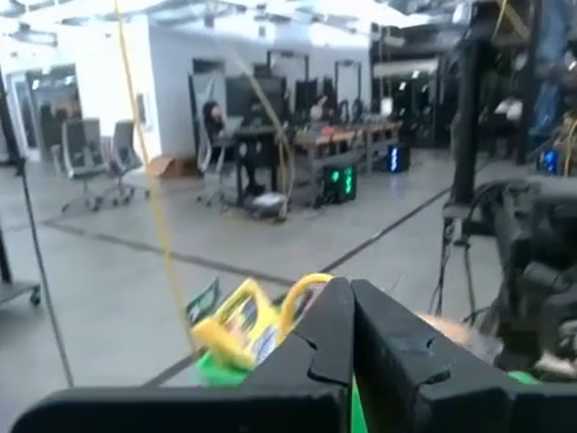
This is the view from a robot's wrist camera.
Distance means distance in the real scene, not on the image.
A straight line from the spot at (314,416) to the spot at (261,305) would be 36 cm long.
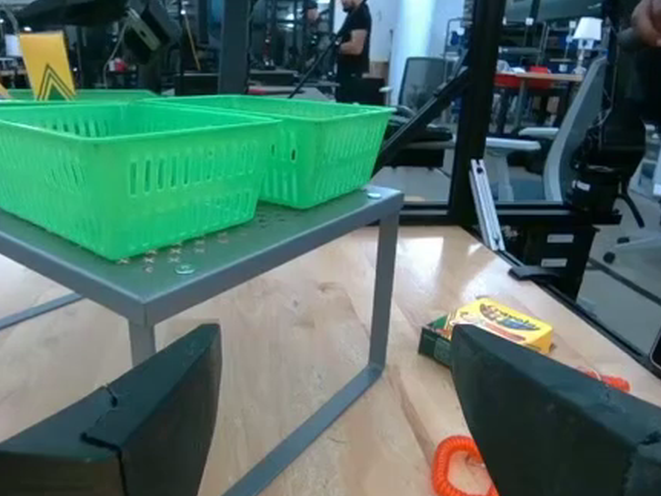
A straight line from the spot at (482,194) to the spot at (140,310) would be 65 cm long.
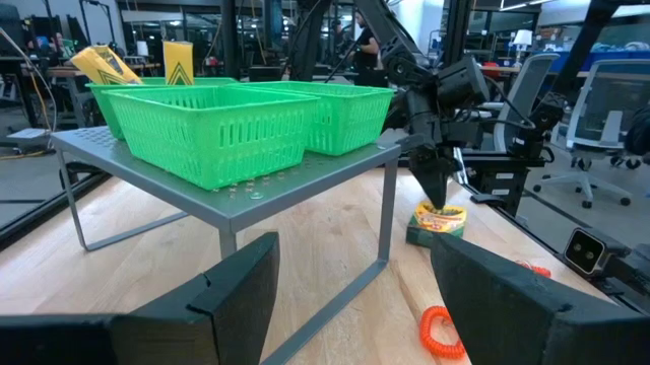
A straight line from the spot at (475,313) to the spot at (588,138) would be 249 cm long.
